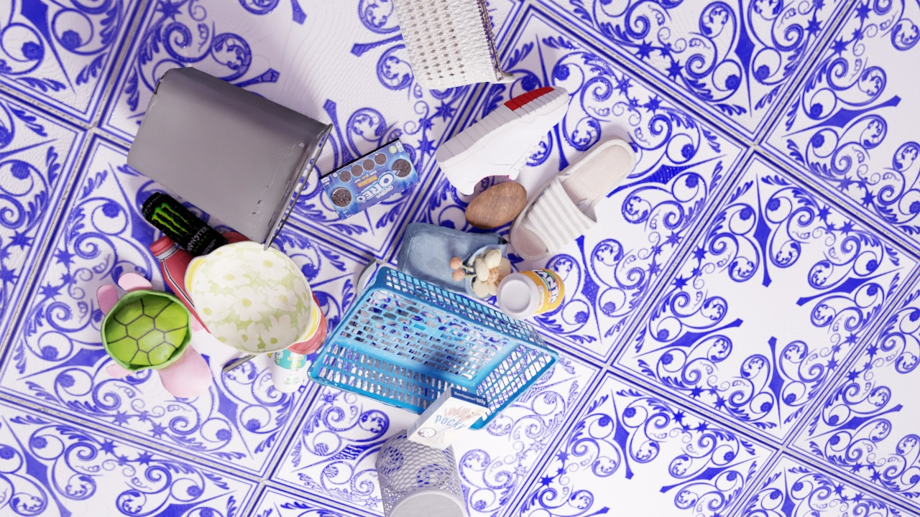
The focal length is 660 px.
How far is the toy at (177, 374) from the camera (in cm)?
109.6
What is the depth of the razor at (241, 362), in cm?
116.6
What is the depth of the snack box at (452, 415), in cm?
117.8
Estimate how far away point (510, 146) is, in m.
1.04
